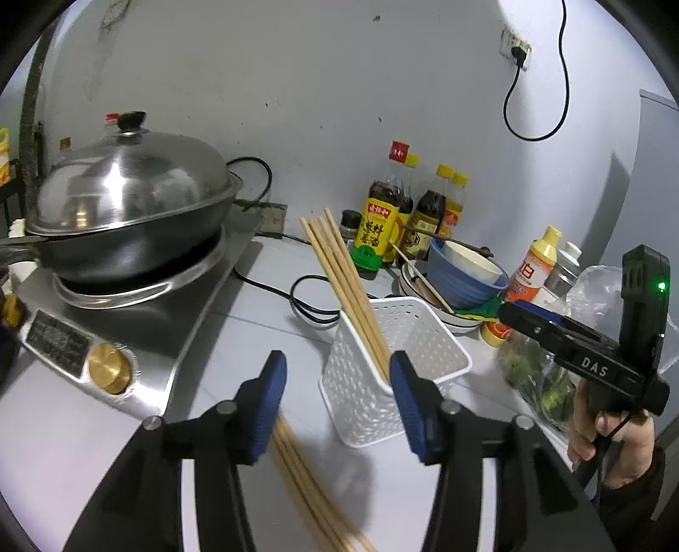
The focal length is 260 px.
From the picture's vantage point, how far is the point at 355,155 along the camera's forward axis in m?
0.48

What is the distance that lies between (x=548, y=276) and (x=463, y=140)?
1.111 ft

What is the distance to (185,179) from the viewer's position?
224 mm

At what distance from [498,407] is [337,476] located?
25.8 centimetres

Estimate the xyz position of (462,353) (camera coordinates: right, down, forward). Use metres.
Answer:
(0.115, 0.058, 0.212)

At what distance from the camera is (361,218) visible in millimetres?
484

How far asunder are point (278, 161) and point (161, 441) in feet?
1.75

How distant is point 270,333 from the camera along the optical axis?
0.34 metres

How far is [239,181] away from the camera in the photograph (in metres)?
0.33

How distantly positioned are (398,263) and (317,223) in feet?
1.23

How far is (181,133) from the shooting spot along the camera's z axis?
1.373 ft

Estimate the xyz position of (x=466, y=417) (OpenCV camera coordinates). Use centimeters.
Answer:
(4.1, 4.1, 6.8)

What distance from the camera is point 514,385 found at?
13.08 inches

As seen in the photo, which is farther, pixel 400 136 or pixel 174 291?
pixel 400 136

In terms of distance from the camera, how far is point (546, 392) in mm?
277

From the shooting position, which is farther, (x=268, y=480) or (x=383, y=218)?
(x=383, y=218)

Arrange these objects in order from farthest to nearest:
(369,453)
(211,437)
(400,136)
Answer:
(400,136)
(369,453)
(211,437)

